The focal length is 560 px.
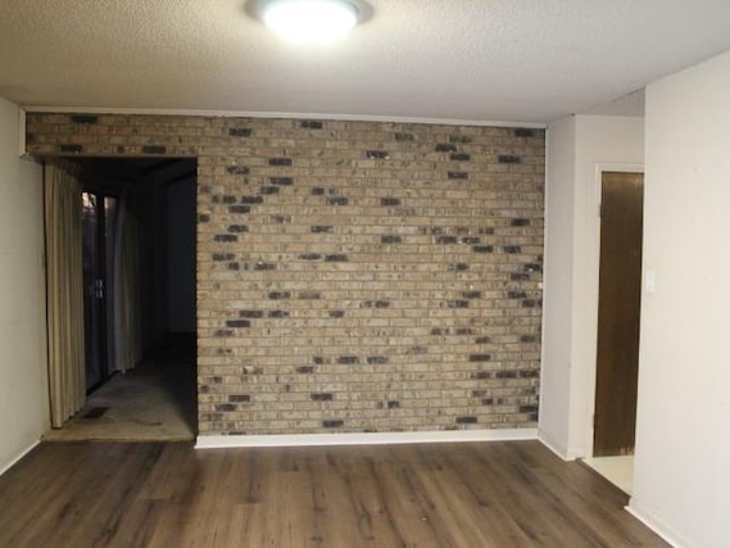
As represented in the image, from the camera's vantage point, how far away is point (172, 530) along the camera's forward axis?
294 cm

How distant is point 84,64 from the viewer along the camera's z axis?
116 inches

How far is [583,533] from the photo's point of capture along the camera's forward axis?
291cm

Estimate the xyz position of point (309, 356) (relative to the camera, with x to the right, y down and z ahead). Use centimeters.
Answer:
(-40, 60, 414)

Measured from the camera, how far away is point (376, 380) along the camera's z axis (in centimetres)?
419

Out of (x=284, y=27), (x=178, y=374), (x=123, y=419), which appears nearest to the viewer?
(x=284, y=27)

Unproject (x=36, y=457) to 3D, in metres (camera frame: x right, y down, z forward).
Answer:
(-2.26, 1.26, 3.93)

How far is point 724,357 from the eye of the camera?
2.48 m

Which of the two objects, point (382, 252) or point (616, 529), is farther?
point (382, 252)

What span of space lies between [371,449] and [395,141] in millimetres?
2263

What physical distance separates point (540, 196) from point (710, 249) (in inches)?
69.7

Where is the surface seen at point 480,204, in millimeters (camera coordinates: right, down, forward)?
(876, -525, 4213)

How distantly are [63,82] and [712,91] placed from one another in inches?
136

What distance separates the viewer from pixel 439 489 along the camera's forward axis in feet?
11.2

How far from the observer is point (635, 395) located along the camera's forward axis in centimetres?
400

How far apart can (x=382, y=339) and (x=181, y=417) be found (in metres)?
1.94

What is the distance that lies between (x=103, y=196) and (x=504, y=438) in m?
4.66

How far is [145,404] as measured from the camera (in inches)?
203

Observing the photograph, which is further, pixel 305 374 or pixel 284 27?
pixel 305 374

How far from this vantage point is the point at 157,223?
8271 mm

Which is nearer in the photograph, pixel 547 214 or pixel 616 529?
pixel 616 529

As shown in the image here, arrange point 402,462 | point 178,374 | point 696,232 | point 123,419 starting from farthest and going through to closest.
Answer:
point 178,374, point 123,419, point 402,462, point 696,232

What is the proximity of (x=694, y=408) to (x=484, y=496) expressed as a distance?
1300mm
